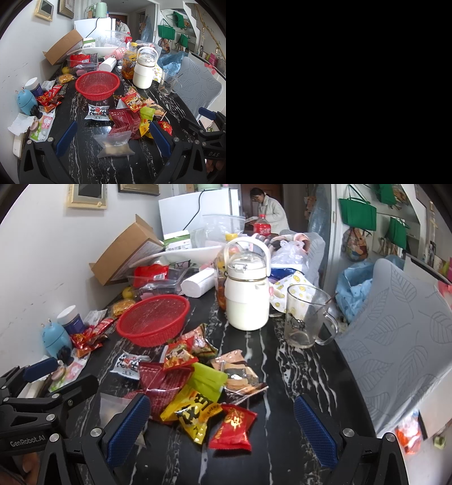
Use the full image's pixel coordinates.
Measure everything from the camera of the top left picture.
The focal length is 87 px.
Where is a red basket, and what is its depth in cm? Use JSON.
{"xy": [97, 84], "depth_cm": 41.2}
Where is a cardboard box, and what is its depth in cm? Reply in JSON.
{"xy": [63, 48], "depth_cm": 36.5}
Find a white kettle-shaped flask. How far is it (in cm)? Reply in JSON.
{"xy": [143, 70], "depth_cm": 33.6}
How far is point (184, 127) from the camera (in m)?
0.230
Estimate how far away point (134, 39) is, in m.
2.746
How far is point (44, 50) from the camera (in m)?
0.383
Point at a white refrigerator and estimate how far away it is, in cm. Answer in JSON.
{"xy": [97, 27], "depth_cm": 78.0}
